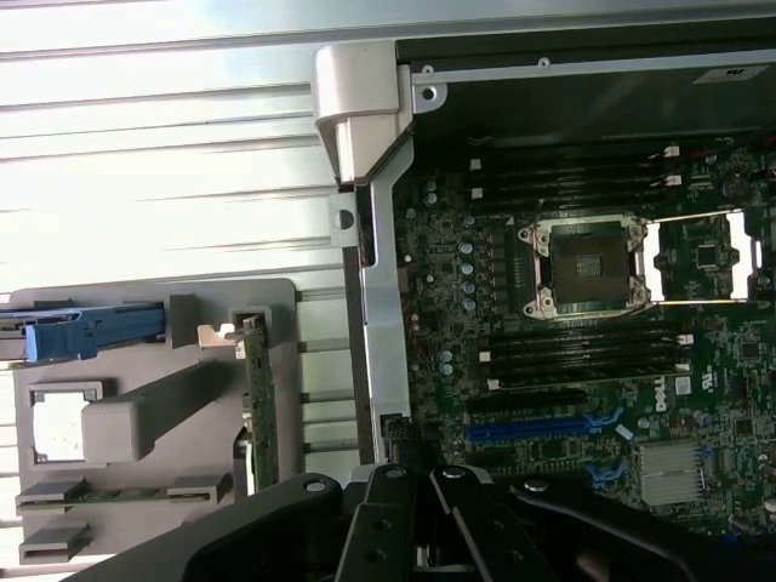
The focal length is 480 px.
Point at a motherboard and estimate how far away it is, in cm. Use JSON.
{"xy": [588, 296], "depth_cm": 35.2}
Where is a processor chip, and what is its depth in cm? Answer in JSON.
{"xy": [591, 272], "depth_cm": 35.2}
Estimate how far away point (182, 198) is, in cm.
36.8
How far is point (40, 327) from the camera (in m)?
0.208
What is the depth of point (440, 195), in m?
0.350
